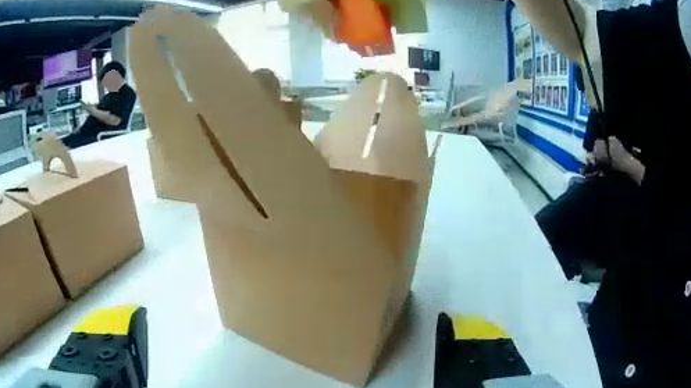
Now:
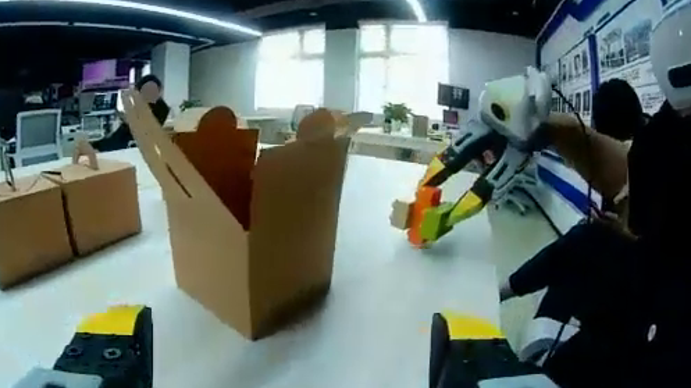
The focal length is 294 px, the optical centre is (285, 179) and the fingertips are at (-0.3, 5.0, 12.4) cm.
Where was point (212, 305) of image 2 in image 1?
[294, 351]
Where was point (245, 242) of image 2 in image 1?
[380, 274]
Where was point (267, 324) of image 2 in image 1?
[375, 365]
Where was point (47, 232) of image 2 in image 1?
[27, 277]
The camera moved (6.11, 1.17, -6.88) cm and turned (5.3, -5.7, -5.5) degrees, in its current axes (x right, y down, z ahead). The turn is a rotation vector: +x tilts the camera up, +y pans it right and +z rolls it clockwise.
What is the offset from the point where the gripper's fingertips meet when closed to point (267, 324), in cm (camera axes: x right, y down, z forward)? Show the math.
Match in image 1: (375, 365)
Lens distortion: too large to triangulate
Depth by eye ≈ 18.3 cm
Right of the camera ≈ -1.2 cm
Down from the camera ≈ 9.9 cm
Offset = (right, down, depth) - fingertips = (-1.2, 9.9, 18.3) - (-0.3, 5.0, 12.4) = (-0.9, 4.9, 5.9) cm
Between the fingers? no
